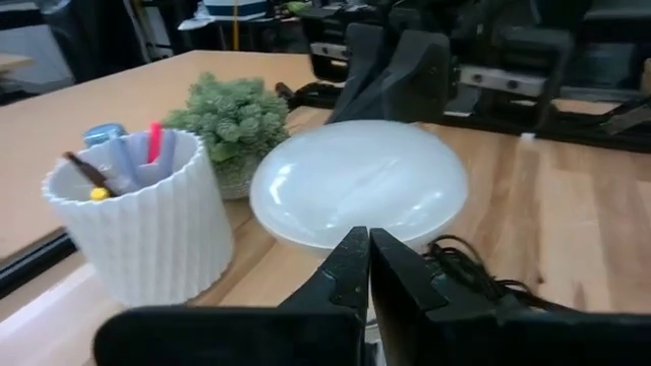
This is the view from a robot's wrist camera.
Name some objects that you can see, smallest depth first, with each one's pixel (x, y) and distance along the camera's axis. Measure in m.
- white mushroom lamp: [308, 192]; 0.151 m
- white ribbed cup: [169, 240]; 0.250 m
- brown pen: [85, 169]; 0.252 m
- black cable: [473, 272]; 0.265 m
- blue marker: [122, 161]; 0.285 m
- blue marker: [165, 159]; 0.290 m
- pink pen: [156, 129]; 0.298 m
- green potted plant: [239, 122]; 0.339 m

